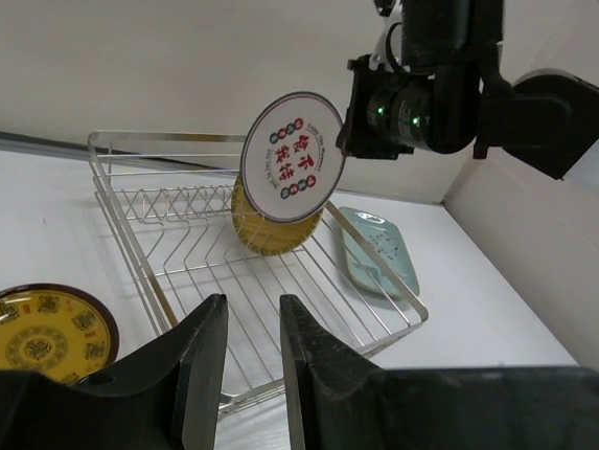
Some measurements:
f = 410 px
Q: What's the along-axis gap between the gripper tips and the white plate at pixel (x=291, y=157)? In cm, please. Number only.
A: 37.1
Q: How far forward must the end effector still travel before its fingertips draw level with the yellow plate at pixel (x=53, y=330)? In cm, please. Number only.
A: 13.1
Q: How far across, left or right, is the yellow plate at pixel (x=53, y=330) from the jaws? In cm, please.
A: left by 22.2
